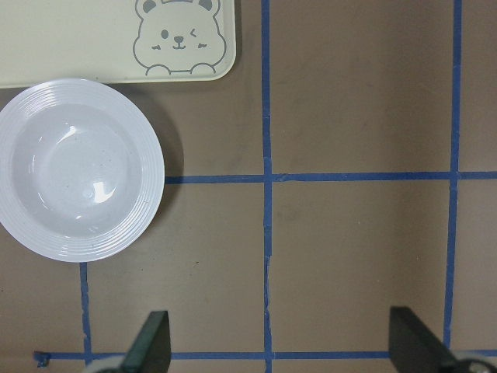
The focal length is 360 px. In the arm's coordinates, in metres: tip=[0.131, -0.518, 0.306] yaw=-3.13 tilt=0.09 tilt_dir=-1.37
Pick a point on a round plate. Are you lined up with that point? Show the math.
Round plate: pixel (81, 161)
Where the gripper would land: (264, 225)
Gap right in the picture ≈ -0.232 m
Gap up in the picture ≈ 0.089 m
Picture right, in the arm's axes = (cos(yaw), sin(yaw)) = (cos(-3.13), sin(-3.13)) = (-1.000, -0.012)
Picture up, in the arm's axes = (-sin(yaw), cos(yaw)) = (0.012, -1.000)
Move = gap right × picture right + gap up × picture up = -0.232 × (-1.000, -0.012) + 0.089 × (0.012, -1.000) = (0.233, -0.086) m
Goal = tip + move = (0.131, -0.518) + (0.233, -0.086) = (0.364, -0.604) m
Distance to move = √(0.233² + (-0.086)²) = 0.248 m
Lined up (within 0.02 m)? 0.248 ≥ 0.02, so no
